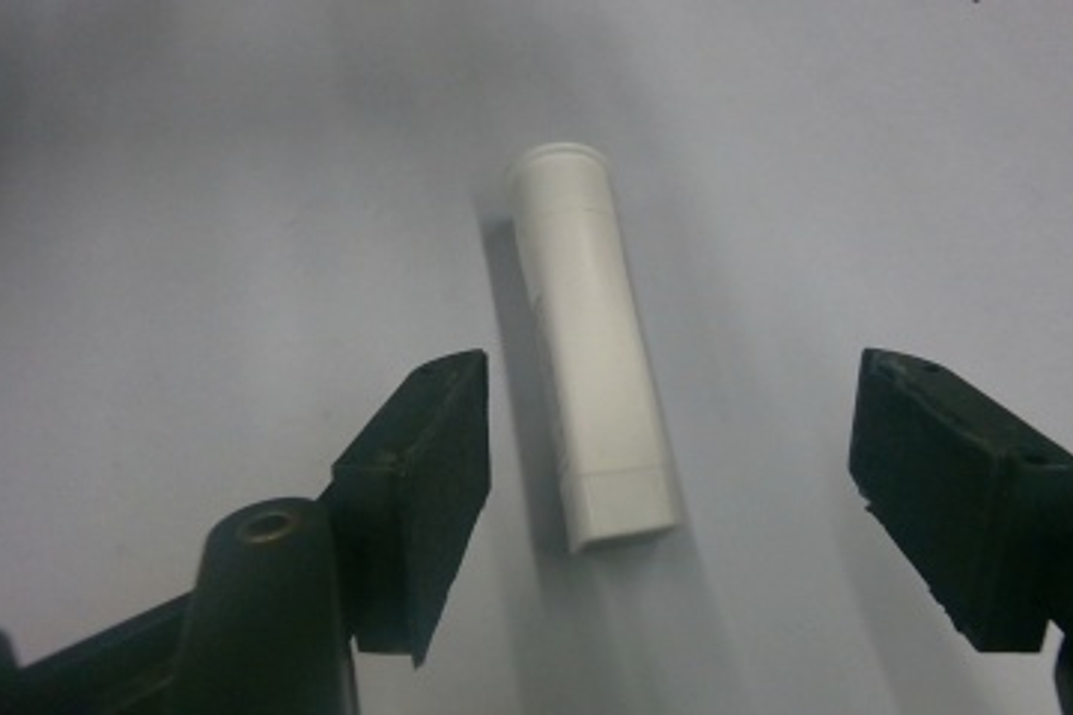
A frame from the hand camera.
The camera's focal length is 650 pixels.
the white tube width (centimeters) ... 2.1
camera depth of the white tube (centimeters) ... 12.1
